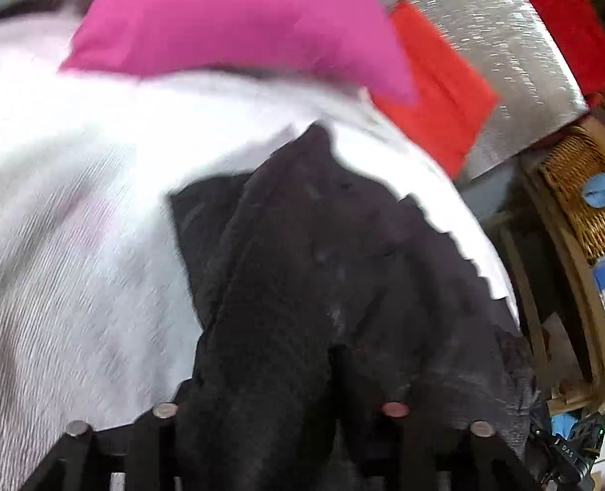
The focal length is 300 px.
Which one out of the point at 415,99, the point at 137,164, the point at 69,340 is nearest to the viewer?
the point at 69,340

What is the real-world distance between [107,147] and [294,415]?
0.547 ft

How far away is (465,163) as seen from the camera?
901mm

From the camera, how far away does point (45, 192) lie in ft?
0.35

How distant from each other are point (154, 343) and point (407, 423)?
0.10 meters

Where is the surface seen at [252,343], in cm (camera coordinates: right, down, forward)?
(-1.5, 3.0, 8.8)

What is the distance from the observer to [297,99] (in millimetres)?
329

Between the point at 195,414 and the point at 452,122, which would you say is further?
the point at 452,122

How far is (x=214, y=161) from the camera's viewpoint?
0.19 metres

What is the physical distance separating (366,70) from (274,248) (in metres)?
0.29

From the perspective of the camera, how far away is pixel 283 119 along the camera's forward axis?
28.0 centimetres

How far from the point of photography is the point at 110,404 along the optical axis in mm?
89

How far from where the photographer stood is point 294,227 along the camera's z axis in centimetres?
13.4

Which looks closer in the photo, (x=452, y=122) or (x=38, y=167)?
(x=38, y=167)

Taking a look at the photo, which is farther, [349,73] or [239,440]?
[349,73]

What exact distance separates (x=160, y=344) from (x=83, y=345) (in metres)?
0.04

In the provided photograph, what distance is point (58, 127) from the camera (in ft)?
0.41

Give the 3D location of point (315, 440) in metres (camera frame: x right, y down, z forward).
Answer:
(0.005, 0.062, 0.082)

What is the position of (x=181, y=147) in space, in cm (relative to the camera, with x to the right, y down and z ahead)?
(-7.7, -6.6, 17.8)

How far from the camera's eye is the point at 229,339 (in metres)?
0.09

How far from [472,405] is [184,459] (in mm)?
163

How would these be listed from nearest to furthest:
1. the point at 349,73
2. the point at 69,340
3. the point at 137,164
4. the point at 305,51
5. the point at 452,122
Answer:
1. the point at 69,340
2. the point at 137,164
3. the point at 305,51
4. the point at 349,73
5. the point at 452,122

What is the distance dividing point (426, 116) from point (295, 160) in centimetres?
60.8
